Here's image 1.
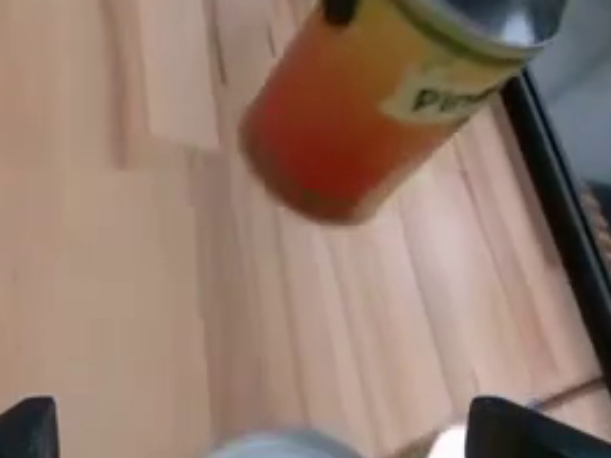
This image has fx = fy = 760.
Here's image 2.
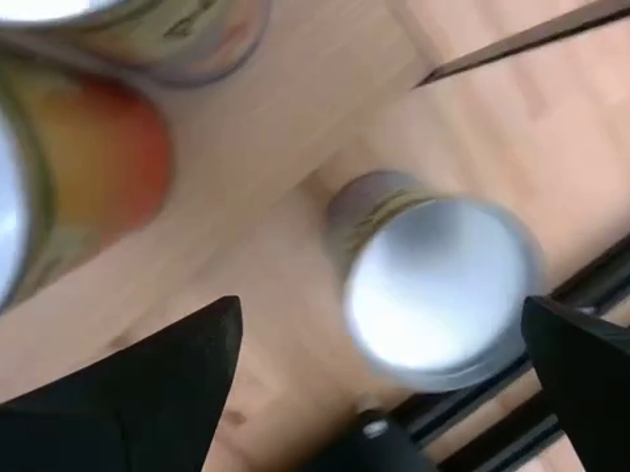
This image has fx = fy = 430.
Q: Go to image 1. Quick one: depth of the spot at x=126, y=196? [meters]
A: 0.376
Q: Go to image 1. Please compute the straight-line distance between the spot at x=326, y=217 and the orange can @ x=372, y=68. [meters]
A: 0.079
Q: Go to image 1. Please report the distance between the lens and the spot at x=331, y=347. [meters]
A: 0.393
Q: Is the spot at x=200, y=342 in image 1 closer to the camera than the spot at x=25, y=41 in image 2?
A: no
